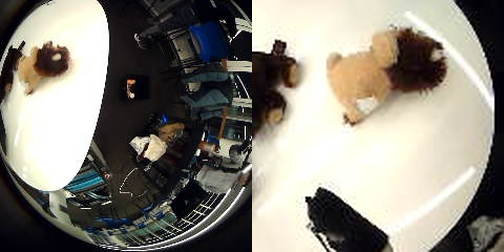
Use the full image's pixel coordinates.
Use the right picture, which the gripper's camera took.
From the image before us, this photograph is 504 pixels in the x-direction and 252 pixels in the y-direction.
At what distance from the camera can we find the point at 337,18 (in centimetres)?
23.6

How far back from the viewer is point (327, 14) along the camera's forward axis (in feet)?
0.779

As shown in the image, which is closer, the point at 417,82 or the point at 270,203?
the point at 417,82

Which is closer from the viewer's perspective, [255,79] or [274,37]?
[255,79]

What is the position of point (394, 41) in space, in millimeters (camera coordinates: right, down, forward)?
(21, -79, 135)

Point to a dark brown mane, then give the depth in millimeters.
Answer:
(418, 62), 150 millimeters

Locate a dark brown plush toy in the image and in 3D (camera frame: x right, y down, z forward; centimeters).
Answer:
(255, 92), at (-21.1, -7.1, 19.4)

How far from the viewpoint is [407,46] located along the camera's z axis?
14.2 centimetres

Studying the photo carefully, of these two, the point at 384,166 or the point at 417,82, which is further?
the point at 384,166

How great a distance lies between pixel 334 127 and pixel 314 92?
0.074 metres

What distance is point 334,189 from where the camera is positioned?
9.08 inches

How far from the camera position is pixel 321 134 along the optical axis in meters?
0.234

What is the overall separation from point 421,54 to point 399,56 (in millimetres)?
22

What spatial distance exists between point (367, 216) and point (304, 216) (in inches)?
5.26

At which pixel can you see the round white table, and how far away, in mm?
(417, 169), 221 mm

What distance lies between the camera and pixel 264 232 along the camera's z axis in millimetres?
240

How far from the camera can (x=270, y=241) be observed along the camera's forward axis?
0.781 ft

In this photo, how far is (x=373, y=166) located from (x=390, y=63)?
0.485ft

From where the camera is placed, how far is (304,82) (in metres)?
0.239

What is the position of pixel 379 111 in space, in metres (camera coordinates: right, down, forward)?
(0.002, -0.021, 0.228)
